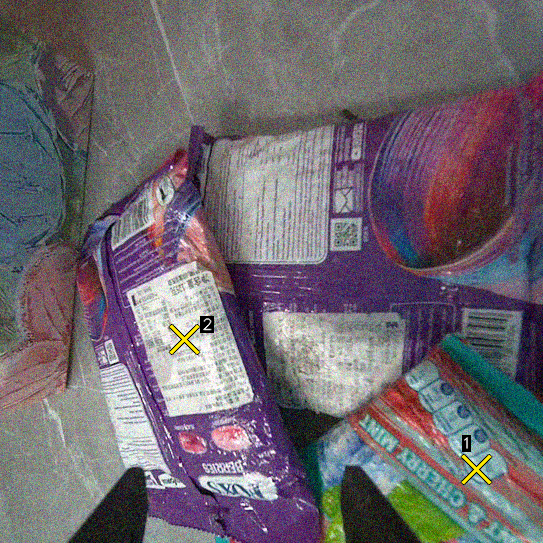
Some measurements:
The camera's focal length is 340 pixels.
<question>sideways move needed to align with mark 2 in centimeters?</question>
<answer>2.4 cm left</answer>
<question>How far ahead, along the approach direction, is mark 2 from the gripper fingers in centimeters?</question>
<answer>around 6.2 cm</answer>
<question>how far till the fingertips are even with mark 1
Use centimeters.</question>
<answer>around 1.6 cm</answer>
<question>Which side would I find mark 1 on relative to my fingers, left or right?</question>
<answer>right</answer>
